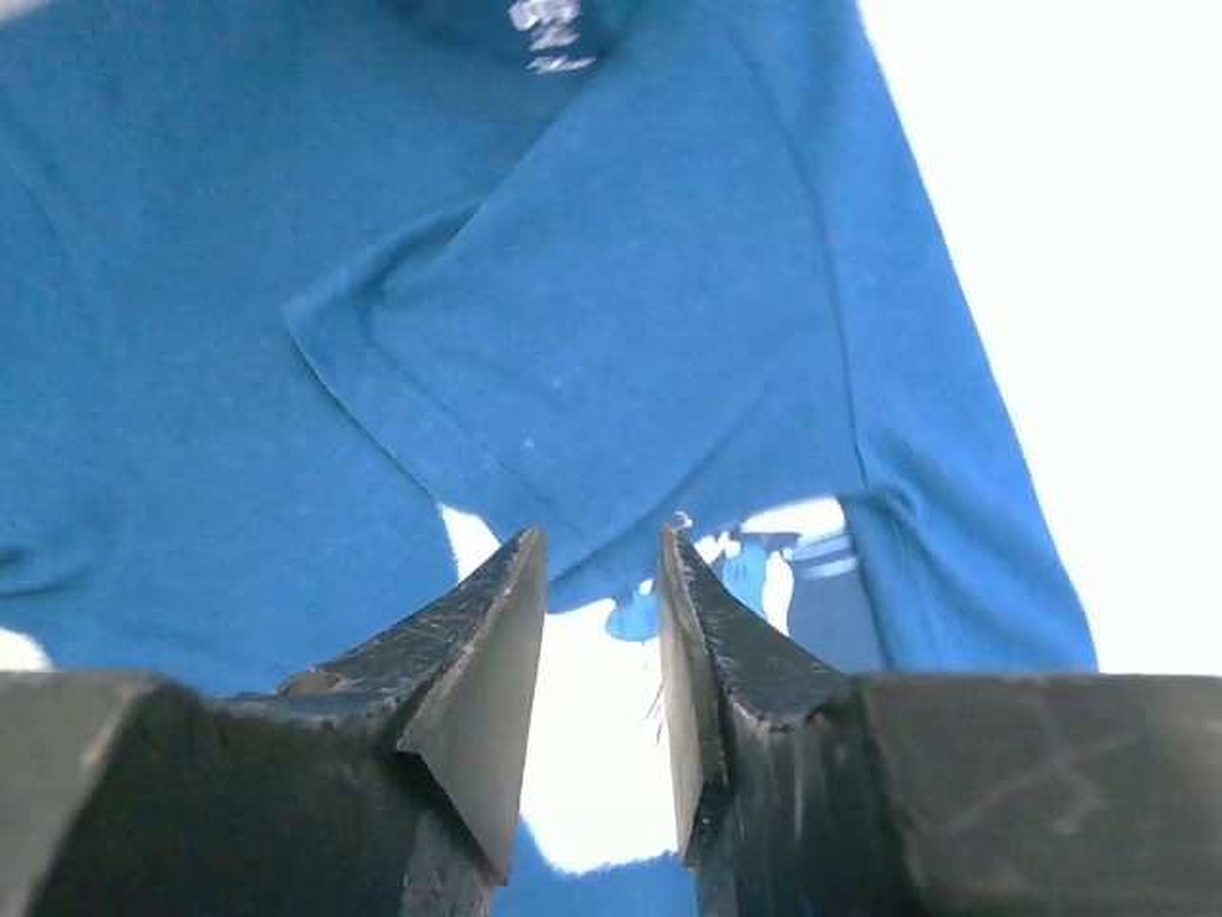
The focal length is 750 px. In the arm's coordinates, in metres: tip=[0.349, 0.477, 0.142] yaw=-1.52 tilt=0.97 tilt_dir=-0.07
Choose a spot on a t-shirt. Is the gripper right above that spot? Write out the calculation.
T-shirt: pixel (384, 285)
Where the gripper would land: (559, 535)
Error right in the image ≈ -0.062 m
Error up in the image ≈ 0.087 m
Image right, in the arm's axes = (cos(yaw), sin(yaw)) = (cos(-1.52), sin(-1.52)) = (0.051, -0.999)
Image up, in the arm's axes = (-sin(yaw), cos(yaw)) = (0.999, 0.051)
Move = error right × image right + error up × image up = -0.062 × (0.051, -0.999) + 0.087 × (0.999, 0.051) = (0.084, 0.066) m
Goal = tip + move = (0.349, 0.477) + (0.084, 0.066) = (0.433, 0.543) m
Length of the move = √(0.084² + 0.066²) = 0.107 m
Lined up (within 0.02 m)? 0.107 ≥ 0.02, so no
